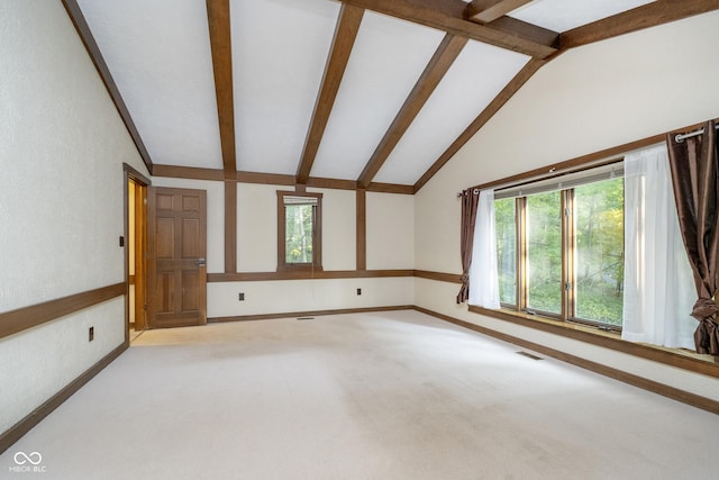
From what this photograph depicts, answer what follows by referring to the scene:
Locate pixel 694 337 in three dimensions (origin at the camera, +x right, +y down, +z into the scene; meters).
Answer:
(2.49, 0.73, 2.45)

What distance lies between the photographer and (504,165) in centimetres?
428

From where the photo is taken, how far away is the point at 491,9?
282 centimetres

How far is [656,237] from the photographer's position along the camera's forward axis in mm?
2707

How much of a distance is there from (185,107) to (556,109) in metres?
4.31

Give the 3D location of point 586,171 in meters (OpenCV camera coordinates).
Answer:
(2.29, -0.69, 3.33)

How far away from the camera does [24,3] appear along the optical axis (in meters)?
2.22

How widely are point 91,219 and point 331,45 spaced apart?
290 centimetres

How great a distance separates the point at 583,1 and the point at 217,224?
528cm

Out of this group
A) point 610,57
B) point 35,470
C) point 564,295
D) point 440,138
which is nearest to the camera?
point 35,470

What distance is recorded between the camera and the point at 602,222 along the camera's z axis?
3.31 metres

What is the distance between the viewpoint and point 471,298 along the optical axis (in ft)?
15.7

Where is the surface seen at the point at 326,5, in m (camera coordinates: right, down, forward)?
(-0.30, -2.15, 3.03)

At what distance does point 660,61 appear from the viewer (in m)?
2.73

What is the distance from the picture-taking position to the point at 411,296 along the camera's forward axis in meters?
6.57

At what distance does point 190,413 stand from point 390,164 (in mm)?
4554

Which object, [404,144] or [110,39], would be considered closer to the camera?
[110,39]

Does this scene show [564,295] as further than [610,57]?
Yes

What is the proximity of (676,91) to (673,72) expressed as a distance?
0.55 feet

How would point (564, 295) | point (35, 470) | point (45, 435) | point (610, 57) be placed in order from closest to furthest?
point (35, 470) → point (45, 435) → point (610, 57) → point (564, 295)

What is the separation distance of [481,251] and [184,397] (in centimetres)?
384

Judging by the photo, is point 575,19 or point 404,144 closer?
point 575,19

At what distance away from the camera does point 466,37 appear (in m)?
3.27
